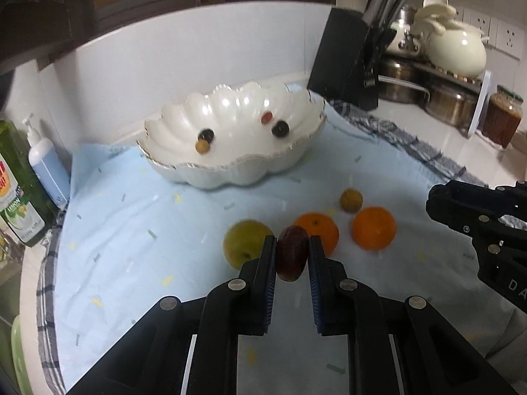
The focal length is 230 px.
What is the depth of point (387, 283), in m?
0.181
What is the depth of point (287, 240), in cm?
11.2
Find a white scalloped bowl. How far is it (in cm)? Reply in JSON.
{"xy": [267, 155], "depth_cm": 22.9}
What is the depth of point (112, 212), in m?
0.245
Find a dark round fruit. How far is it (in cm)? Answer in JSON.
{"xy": [281, 129], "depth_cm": 35.1}
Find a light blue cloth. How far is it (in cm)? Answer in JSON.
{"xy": [142, 239], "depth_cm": 21.7}
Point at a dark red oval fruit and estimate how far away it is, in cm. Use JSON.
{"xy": [293, 240], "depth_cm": 11.2}
